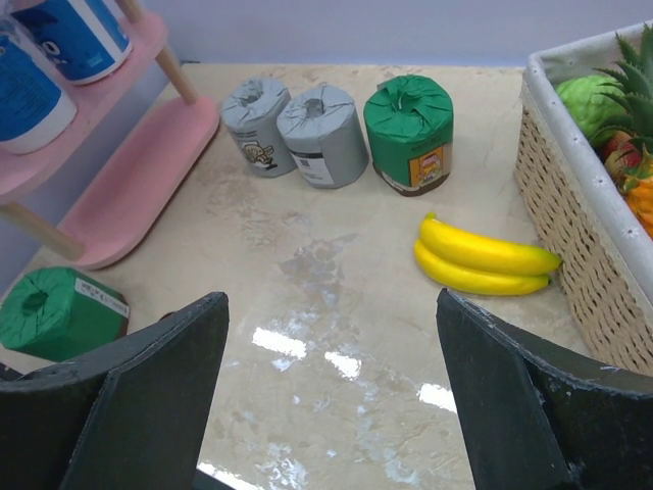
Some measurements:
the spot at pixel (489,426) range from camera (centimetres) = 10
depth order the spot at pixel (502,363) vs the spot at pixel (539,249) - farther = spot at pixel (539,249)
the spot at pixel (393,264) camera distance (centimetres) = 52
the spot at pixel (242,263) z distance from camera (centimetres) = 58
